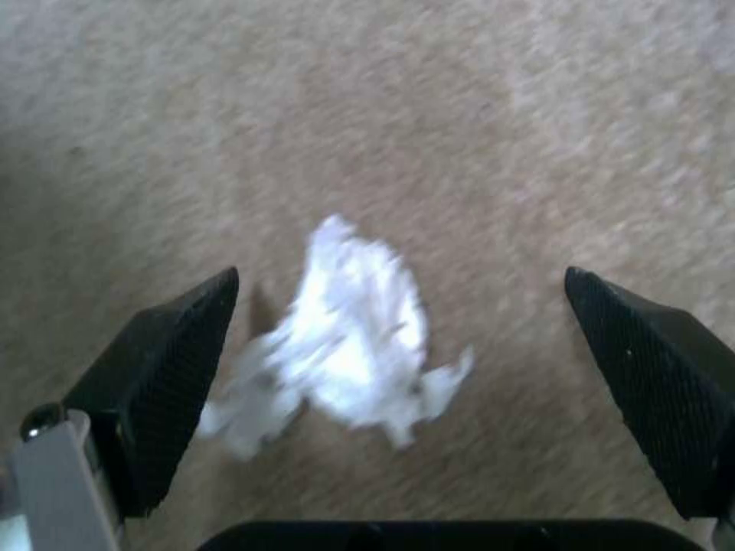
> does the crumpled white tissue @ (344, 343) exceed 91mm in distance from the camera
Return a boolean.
true
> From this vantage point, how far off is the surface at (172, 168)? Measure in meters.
About 0.146m.
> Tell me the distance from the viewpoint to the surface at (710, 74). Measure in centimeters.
Depth: 14.1cm.
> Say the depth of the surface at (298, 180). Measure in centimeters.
Around 14.2cm.
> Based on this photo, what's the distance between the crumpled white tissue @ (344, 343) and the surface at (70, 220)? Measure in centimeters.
It comes to 11.5cm.
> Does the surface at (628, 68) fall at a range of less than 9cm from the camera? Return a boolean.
false
